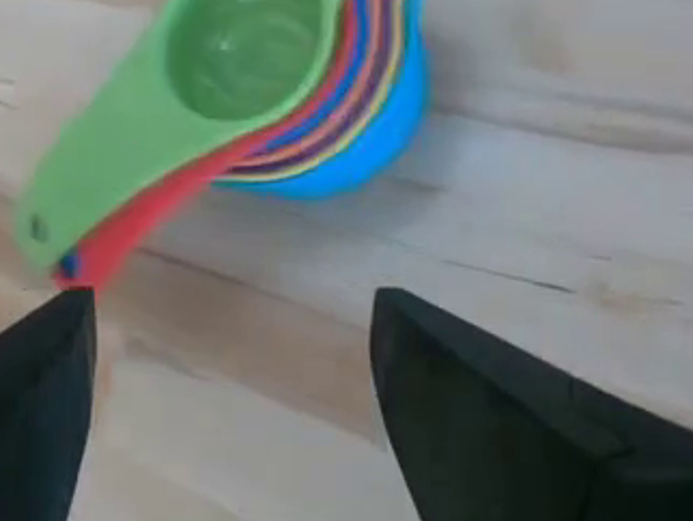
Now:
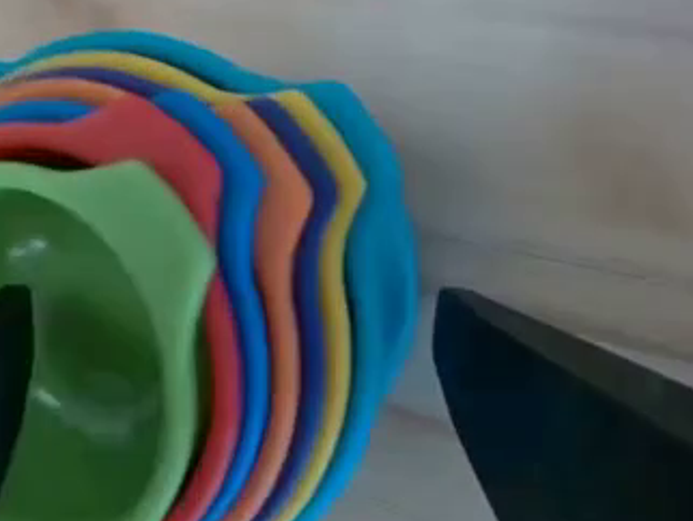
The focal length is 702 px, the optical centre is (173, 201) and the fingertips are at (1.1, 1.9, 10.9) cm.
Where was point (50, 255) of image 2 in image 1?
[256, 1]
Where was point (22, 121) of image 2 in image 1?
out of view
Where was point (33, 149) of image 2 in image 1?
out of view
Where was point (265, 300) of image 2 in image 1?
[381, 3]
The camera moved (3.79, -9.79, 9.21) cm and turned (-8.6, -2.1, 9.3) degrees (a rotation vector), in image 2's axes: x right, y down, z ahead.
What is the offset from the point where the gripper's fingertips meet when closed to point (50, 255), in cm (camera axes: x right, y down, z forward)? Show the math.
Same point in image 1: (256, 1)
Lens distortion: small
With the camera's turn undone = (256, 1) rotated by (8.6, 2.1, -9.3) degrees = (243, -134)
Shift in y = -134 - 255 = -389 px
Pixels from centre = -134 - 201 = -335 px
Depth = (focal length * move down - pixels from centre * move ahead) / shift = (702 * (-9.79) - (-335) * 9.21) / (-389) = (-6872.58 - (-3085.35)) / (-389) = -3787.23 / (-389) = 9.7 cm
Right of the camera = (x - centre x) * depth / focal length = (50 - 173) * 9.7 / 702 = -1.7 cm
Down from the camera = (y - centre y) * depth / focal length = (255 - 201) * 9.7 / 702 = 0.7 cm
From the fingertips = (right, down, depth) - fingertips = (-1.7, 0.7, 9.7) - (1.1, 1.9, 10.9) = (-2.8, -1.2, -1.2) cm
If I closed now, would that point be between the fingertips? maybe
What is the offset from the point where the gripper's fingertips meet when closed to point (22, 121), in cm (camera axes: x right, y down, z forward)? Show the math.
Same point in image 1: out of view, so can't triangulate
Depth by eye ≈ 9.2 cm
Right of the camera = (x - centre x) * depth / focal length = (22 - 173) * 9.2 / 702 = -2.0 cm
Down from the camera = (y - centre y) * depth / focal length = (121 - 201) * 9.2 / 702 = -1.0 cm
From the fingertips = (right, down, depth) - fingertips = (-2.0, -1.0, 9.2) - (1.1, 1.9, 10.9) = (-3.1, -2.9, -1.7) cm
If I closed now, would that point be between the fingertips? no
